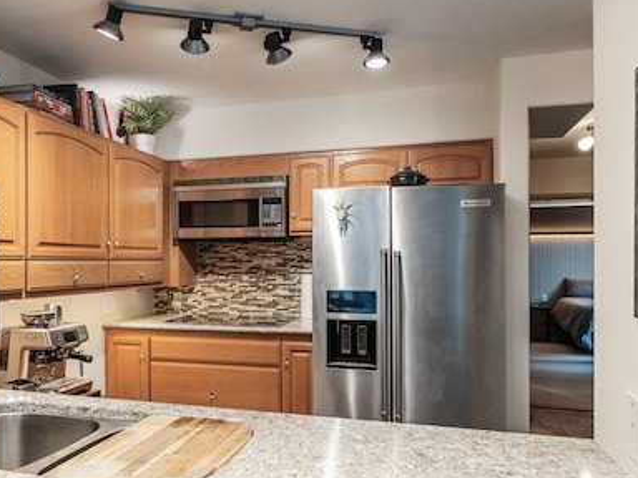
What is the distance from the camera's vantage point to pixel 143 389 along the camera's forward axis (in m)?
3.07

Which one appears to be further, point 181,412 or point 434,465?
point 181,412

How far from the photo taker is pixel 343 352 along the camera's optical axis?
2.75 meters

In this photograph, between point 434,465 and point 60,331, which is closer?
point 434,465

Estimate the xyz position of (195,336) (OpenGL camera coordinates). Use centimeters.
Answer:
(-76, -59, -304)

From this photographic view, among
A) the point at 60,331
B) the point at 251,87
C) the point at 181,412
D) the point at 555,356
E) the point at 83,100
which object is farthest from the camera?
the point at 555,356

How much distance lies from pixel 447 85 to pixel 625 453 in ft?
8.75

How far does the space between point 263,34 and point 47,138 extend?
112cm

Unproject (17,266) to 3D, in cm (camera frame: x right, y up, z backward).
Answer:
(-127, -11, -203)

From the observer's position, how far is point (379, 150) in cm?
332

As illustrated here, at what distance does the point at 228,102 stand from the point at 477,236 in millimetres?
1878

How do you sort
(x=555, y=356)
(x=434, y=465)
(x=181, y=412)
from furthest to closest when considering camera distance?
(x=555, y=356), (x=181, y=412), (x=434, y=465)

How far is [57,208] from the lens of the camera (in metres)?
2.30

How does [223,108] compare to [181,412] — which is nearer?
[181,412]

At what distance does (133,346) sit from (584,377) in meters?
3.50

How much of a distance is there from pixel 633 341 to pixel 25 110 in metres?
2.29

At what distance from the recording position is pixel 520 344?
9.51ft

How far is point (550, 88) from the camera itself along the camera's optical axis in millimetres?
2876

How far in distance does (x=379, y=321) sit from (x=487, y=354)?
55cm

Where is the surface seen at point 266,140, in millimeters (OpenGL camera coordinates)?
(-371, 677, -3503)

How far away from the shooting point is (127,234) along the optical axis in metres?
2.92

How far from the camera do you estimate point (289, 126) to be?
3.47 meters

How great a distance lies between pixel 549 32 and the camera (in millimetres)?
2580
